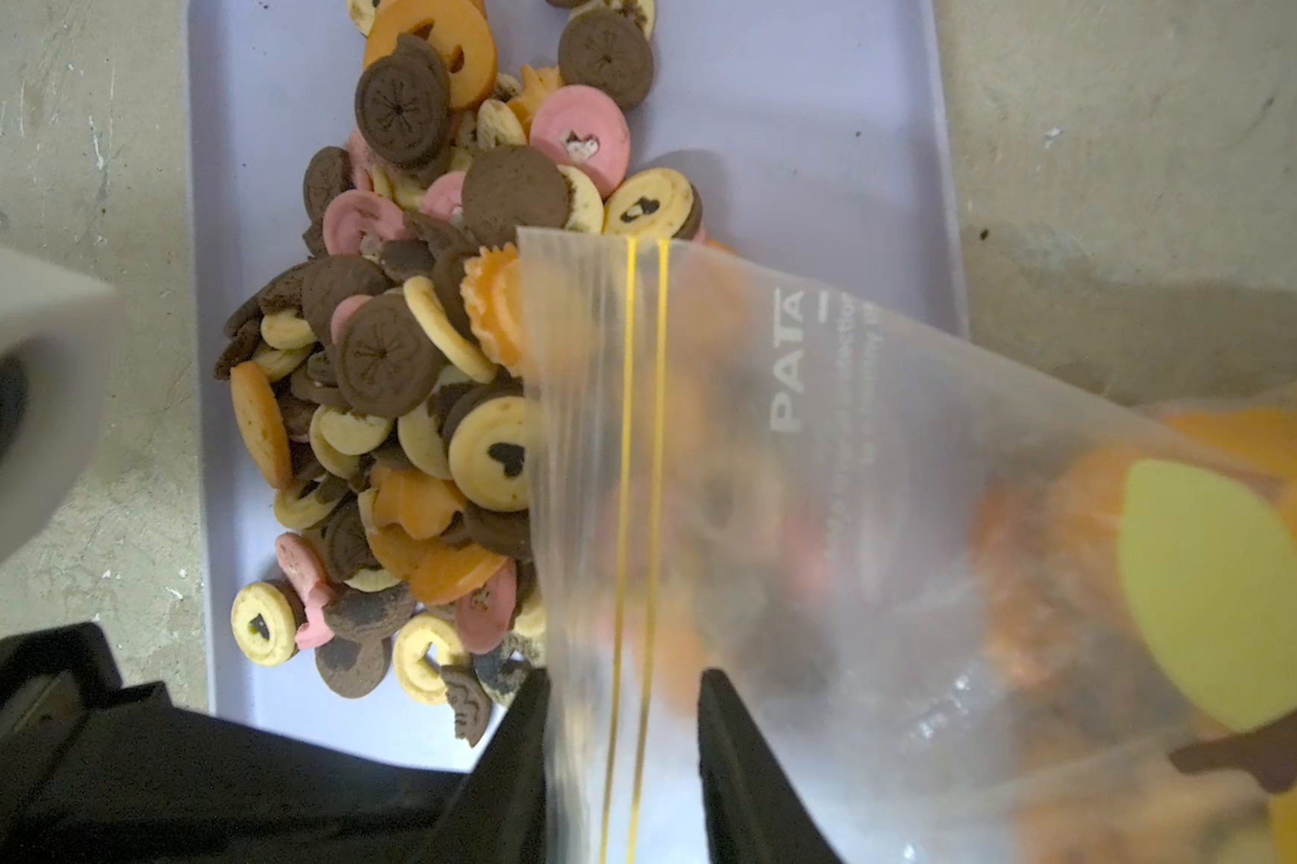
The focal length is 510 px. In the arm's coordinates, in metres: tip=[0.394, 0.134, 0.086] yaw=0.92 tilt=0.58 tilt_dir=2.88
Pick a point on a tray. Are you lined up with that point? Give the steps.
Tray: at (795, 103)
Where the gripper would land: (681, 592)
Gap right in the picture ≈ 0.038 m
Gap up in the picture ≈ 0.145 m
Picture right, in the arm's axes = (cos(yaw), sin(yaw)) = (cos(0.92), sin(0.92)) = (0.606, 0.796)
Picture up, in the arm's axes = (-sin(yaw), cos(yaw)) = (-0.796, 0.606)
Move = gap right × picture right + gap up × picture up = 0.038 × (0.606, 0.796) + 0.145 × (-0.796, 0.606) = (-0.092, 0.118) m
Goal = tip + move = (0.394, 0.134) + (-0.092, 0.118) = (0.302, 0.252) m
Length of the move = √((-0.092)² + 0.118²) = 0.150 m
Lined up (within 0.02 m)? 0.150 ≥ 0.02, so no
